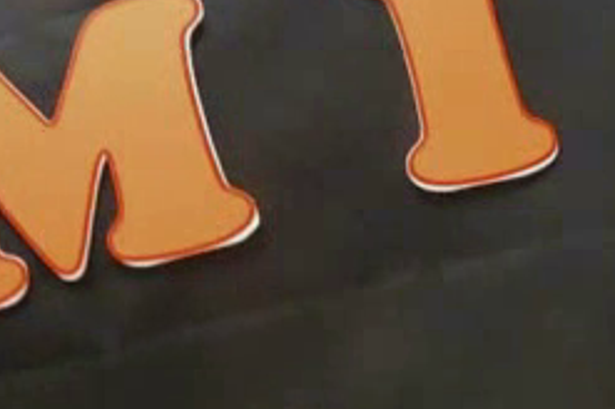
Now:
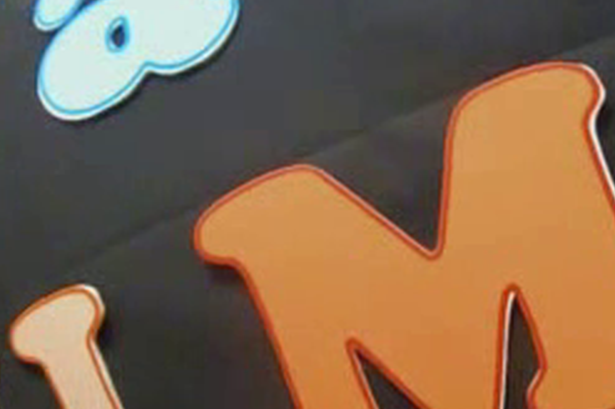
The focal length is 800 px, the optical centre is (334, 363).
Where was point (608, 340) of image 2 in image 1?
[174, 198]
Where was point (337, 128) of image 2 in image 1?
[4, 26]
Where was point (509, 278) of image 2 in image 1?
[103, 144]
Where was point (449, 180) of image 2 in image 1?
[72, 69]
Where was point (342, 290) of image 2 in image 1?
out of view
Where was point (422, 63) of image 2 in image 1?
out of view
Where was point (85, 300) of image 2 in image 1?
out of view
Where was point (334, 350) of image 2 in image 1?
out of view
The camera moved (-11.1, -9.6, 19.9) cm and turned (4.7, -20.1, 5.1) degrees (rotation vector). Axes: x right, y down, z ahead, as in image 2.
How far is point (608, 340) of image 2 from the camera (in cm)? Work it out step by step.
Same point in image 1: (174, 198)
Lens distortion: too large to triangulate
Depth by eye ≈ 59.7 cm
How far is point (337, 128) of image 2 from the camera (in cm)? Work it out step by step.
Same point in image 1: (4, 26)
Lens distortion: too large to triangulate
Depth by eye ≈ 64.5 cm
